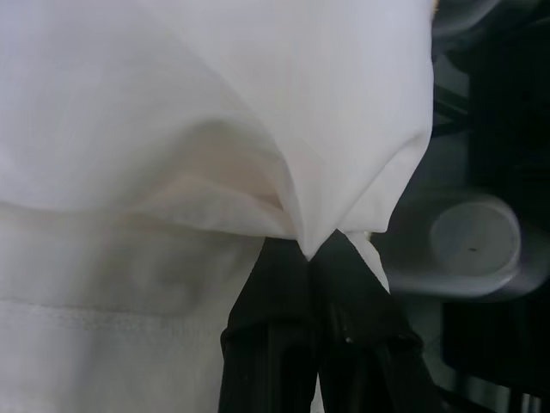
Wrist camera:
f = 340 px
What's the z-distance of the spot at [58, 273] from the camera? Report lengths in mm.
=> 80
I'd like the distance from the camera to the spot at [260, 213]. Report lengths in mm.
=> 73
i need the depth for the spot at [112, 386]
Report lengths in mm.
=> 79
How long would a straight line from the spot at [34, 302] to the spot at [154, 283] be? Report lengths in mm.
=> 28
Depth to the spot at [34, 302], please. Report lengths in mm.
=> 79
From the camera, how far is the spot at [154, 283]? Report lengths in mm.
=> 84
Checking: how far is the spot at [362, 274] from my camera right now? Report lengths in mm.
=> 67
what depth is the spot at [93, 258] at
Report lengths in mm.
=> 81
